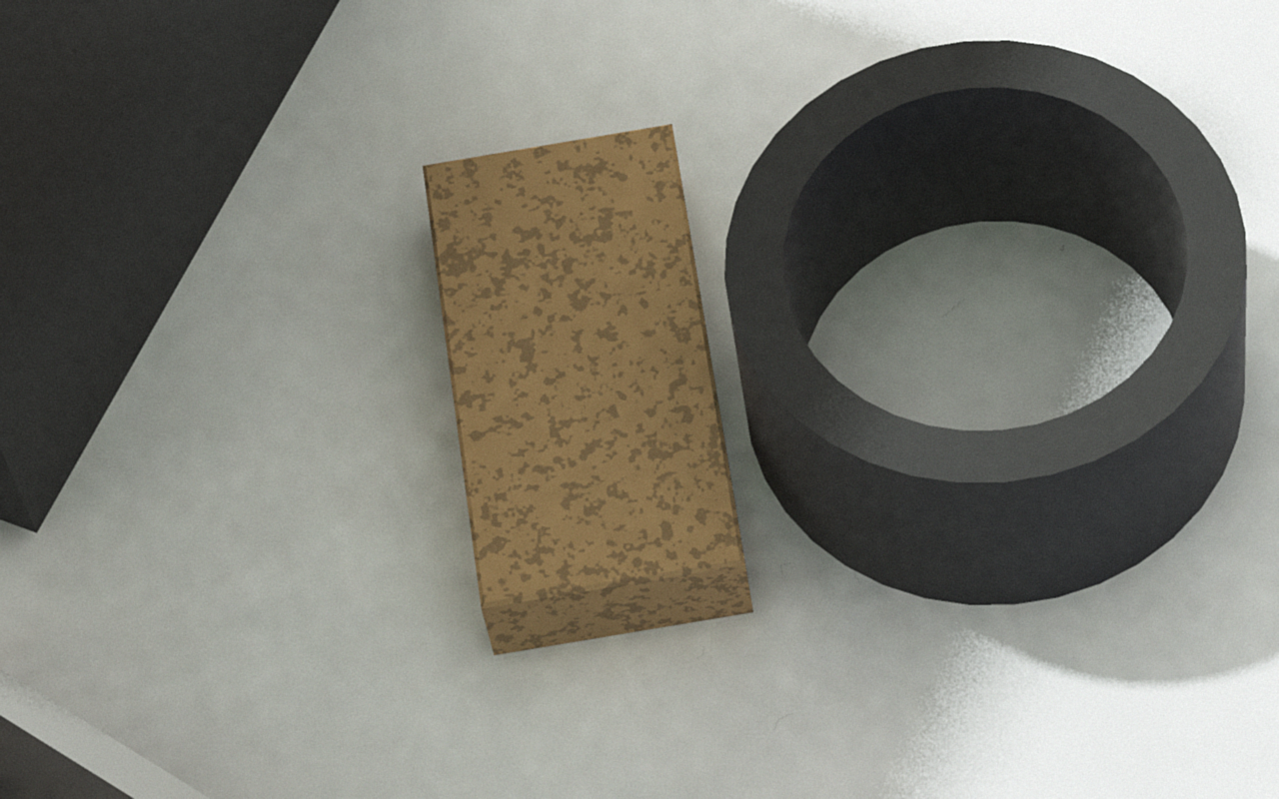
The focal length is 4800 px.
Q1. What's the camera depth reading for pixel [280, 512]? Tell me briefly.
A1. The depth is 94.4 cm.

Q2. What's the camera depth reading for pixel [630, 315]? Tell me briefly.
A2. The depth is 93.4 cm.

Q3. What's the camera depth reading for the box at pixel [584, 392]? Tell me briefly.
A3. The depth is 92.7 cm.

Q4. What's the camera depth reading for pixel [594, 786]? Tell me briefly.
A4. The depth is 90.7 cm.

Q5. What's the camera depth reading for pixel [280, 646]? Tell me briefly.
A5. The depth is 92.9 cm.

